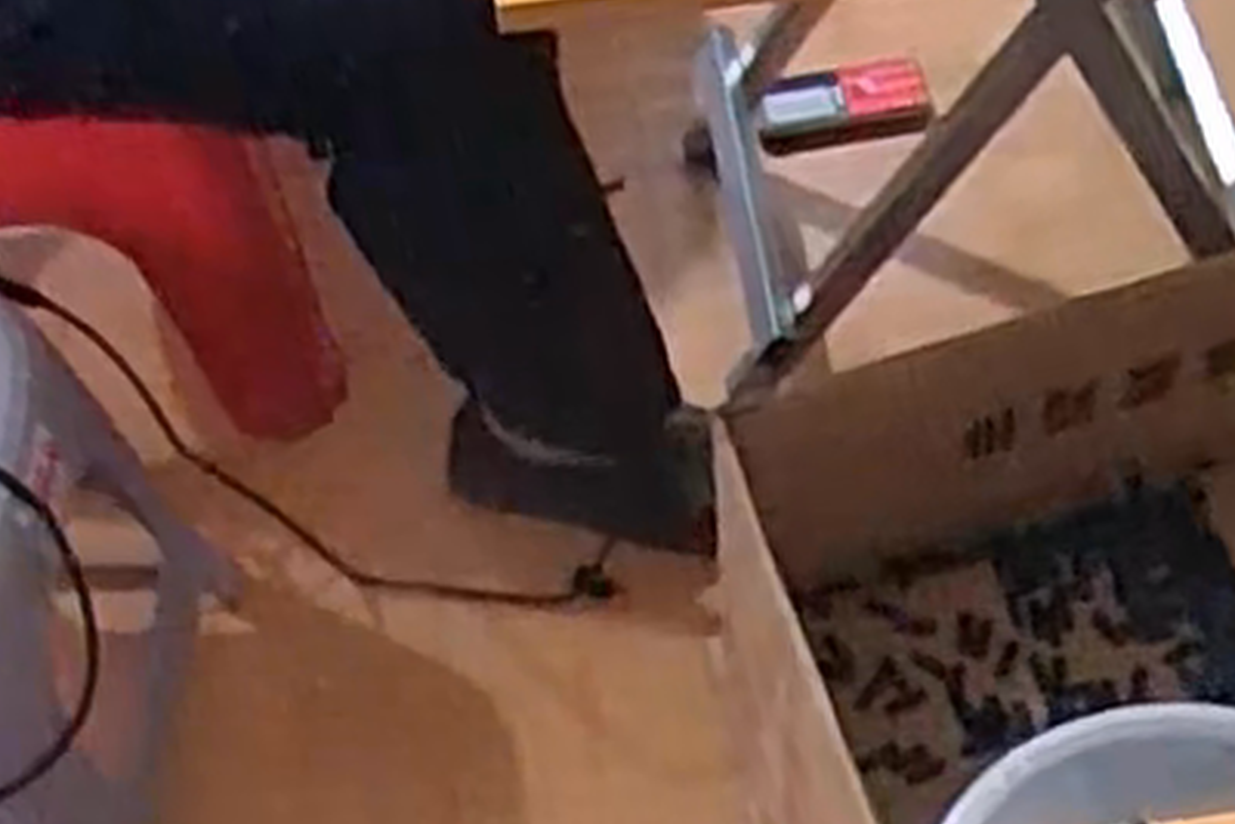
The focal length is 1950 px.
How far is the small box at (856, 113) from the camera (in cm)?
141.4
